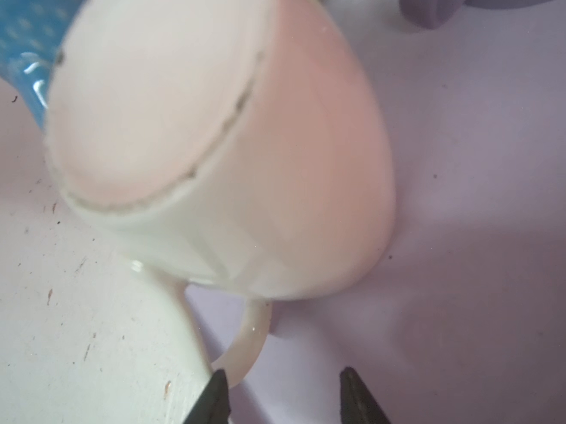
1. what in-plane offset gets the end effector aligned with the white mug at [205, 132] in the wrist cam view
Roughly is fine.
Left by 10 millimeters / up by 79 millimeters.
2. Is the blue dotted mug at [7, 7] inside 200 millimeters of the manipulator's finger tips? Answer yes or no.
Yes.
